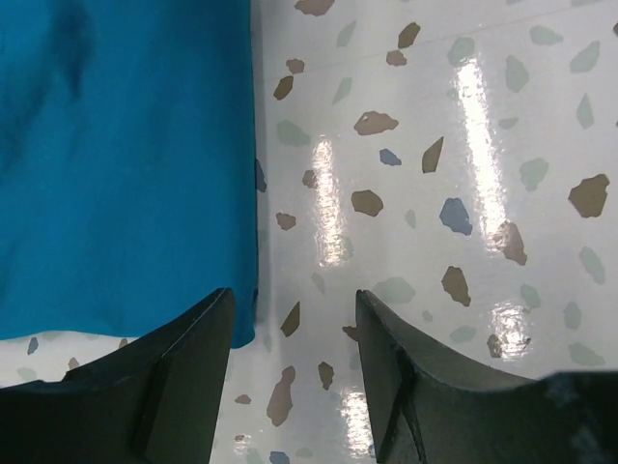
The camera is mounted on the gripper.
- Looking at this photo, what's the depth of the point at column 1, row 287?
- 0.221 m
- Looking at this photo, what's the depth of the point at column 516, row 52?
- 0.173 m
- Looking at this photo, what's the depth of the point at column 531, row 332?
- 0.166 m
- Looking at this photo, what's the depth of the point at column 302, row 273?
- 0.191 m
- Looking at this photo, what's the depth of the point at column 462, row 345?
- 0.173 m
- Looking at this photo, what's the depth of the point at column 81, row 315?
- 0.210 m
